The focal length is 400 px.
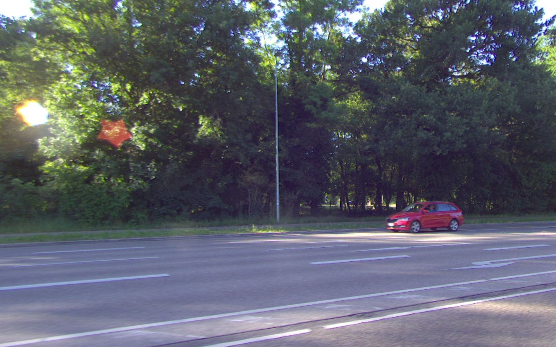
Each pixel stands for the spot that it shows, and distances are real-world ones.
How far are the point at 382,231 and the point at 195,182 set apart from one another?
1127 cm

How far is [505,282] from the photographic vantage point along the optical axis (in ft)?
21.7

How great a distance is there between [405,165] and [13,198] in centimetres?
3721

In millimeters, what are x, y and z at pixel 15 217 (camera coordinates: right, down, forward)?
(-12504, 2072, 20739)

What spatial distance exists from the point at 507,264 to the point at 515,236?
23.3 ft

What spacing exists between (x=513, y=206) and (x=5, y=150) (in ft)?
126

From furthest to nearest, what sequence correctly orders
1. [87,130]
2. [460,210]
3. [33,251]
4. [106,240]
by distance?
[87,130]
[460,210]
[106,240]
[33,251]

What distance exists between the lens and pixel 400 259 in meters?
9.08

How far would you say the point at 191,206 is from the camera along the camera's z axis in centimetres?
2389

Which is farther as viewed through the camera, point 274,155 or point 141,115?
point 274,155

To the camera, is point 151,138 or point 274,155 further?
point 274,155

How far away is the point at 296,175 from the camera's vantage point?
26143 millimetres

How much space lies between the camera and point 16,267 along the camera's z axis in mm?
9109

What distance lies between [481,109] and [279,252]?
16.1 meters

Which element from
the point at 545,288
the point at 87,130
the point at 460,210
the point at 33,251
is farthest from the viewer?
the point at 87,130

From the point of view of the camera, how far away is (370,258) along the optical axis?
9.37 m

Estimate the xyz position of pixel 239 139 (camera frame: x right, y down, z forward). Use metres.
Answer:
(-2.07, -1.80, 22.60)

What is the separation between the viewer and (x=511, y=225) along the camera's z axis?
2145cm

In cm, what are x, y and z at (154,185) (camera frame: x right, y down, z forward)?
(-671, 66, 2300)

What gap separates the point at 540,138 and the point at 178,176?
2336 cm

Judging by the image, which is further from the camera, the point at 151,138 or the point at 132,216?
the point at 132,216

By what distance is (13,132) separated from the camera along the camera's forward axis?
24.8m

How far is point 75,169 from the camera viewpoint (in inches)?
855
